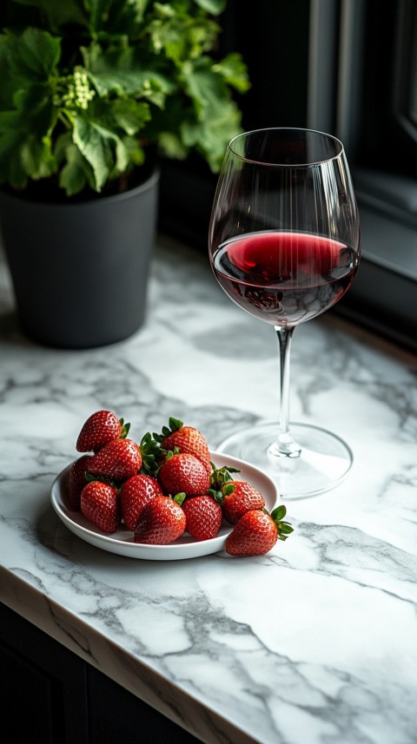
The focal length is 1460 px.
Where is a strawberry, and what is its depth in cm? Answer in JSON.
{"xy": [257, 532], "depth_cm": 85.3}
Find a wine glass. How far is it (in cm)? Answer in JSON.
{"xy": [287, 276], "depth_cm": 86.8}
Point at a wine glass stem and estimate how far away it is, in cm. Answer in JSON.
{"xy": [285, 435], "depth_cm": 96.4}
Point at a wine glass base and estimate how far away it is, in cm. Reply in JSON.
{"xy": [293, 469], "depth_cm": 95.5}
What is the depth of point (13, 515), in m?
0.91
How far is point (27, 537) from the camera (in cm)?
89.6
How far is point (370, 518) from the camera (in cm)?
90.8
